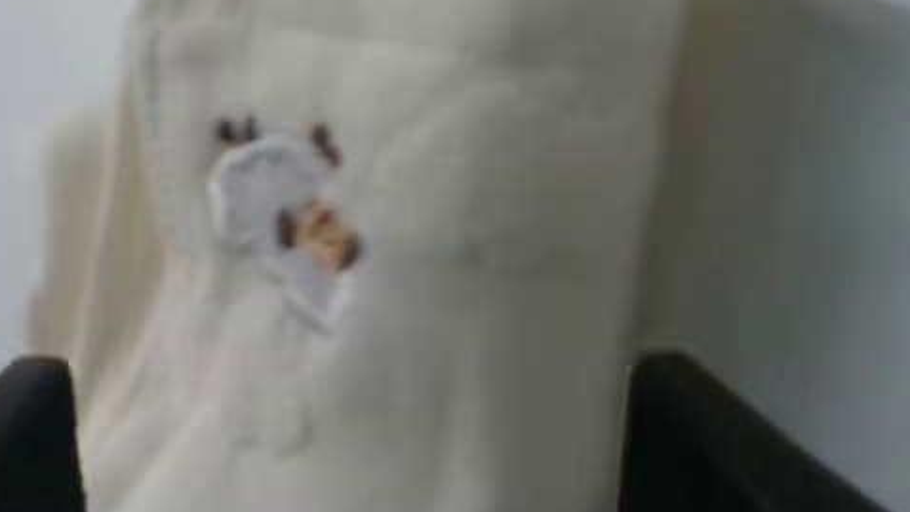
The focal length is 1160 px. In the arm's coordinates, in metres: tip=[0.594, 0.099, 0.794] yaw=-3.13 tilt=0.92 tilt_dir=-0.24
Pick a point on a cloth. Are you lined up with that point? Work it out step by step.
Cloth: at (478, 54)
Spot straight below the gripper: (708, 251)
Offset right in the image ≈ -0.019 m
Offset up in the image ≈ 0.028 m
Image right, in the arm's axes = (cos(yaw), sin(yaw)) = (cos(-3.13), sin(-3.13)) = (-1.000, -0.012)
Image up, in the arm's axes = (-sin(yaw), cos(yaw)) = (0.012, -1.000)
Move = offset right × image right + offset up × image up = -0.019 × (-1.000, -0.012) + 0.028 × (0.012, -1.000) = (0.019, -0.028) m
New position = tip + move = (0.594, 0.099) + (0.019, -0.028) = (0.613, 0.071) m
Distance to move = √(0.019² + (-0.028)²) = 0.034 m
Lined up (within 0.02 m)? 0.034 ≥ 0.02, so no
